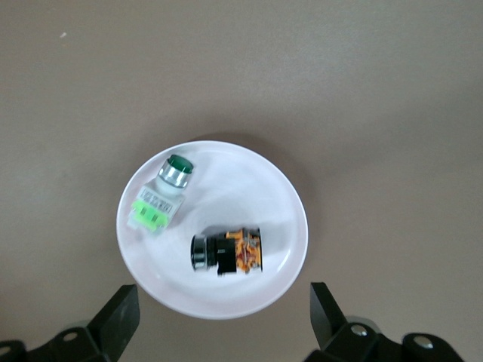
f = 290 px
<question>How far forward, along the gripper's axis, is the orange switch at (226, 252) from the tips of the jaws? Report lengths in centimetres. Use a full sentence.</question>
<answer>Along where the gripper points, the separation between its tips and the orange switch at (226, 252) is 10.6 cm.</answer>
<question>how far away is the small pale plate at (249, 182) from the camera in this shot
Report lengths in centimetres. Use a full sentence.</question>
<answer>From the lens, the small pale plate at (249, 182) is about 28.1 cm away.</answer>
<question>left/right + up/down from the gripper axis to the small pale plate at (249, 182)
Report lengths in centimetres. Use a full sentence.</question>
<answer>It's 1.8 cm right and 4.6 cm up in the gripper's frame.</answer>
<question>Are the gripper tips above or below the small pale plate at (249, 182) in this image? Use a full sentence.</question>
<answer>In the image, the gripper tips are below the small pale plate at (249, 182).</answer>
